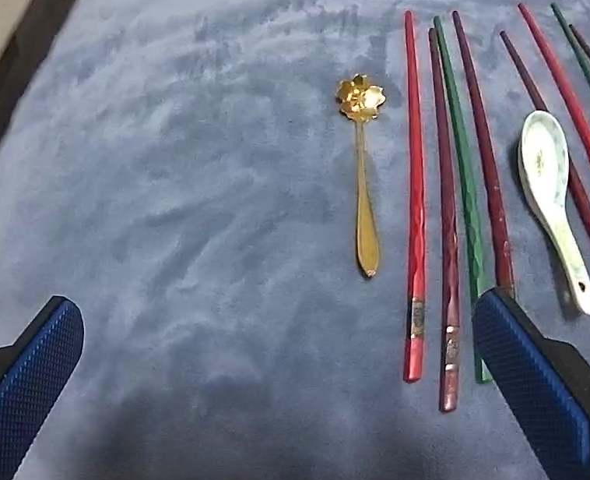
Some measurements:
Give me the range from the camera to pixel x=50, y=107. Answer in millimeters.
288
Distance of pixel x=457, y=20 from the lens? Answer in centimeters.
29.9
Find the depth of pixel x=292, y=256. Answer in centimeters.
24.0
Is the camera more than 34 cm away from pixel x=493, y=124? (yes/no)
no
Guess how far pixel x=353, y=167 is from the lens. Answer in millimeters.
258
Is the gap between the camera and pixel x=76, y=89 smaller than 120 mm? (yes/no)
no
